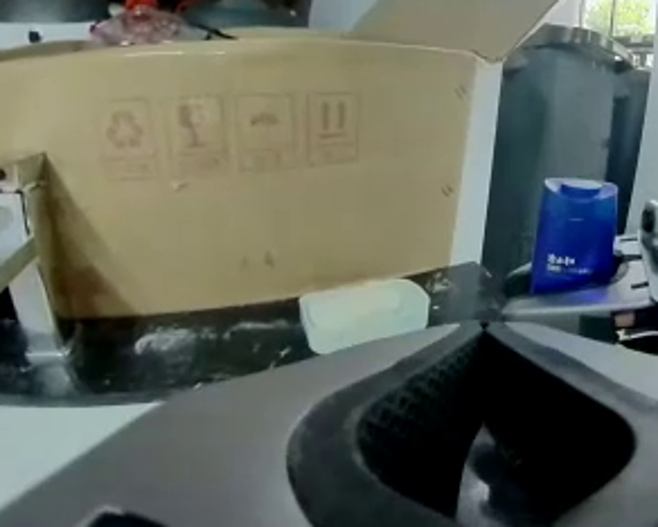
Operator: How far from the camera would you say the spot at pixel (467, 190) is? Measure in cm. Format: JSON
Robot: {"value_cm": 65.8}
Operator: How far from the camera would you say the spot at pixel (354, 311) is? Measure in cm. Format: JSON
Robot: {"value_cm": 35.5}
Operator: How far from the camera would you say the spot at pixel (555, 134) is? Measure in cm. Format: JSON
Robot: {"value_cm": 70.2}
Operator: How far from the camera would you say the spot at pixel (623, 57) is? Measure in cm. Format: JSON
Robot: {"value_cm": 62.8}
